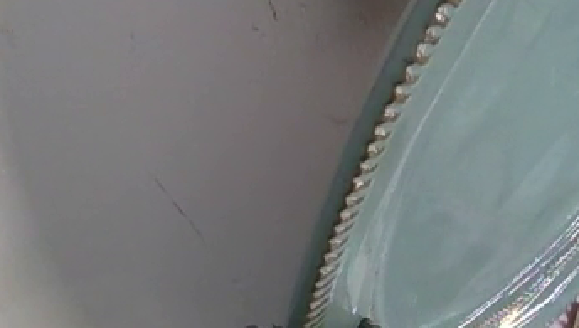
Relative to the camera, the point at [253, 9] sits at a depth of 18.6 cm.
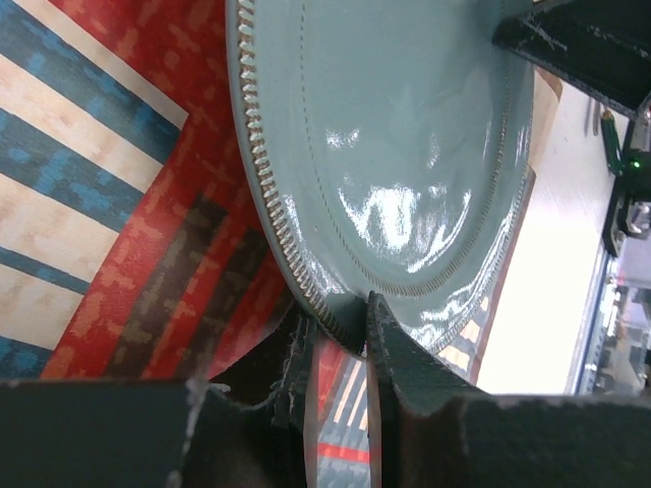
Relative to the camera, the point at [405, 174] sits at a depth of 18.4 cm.
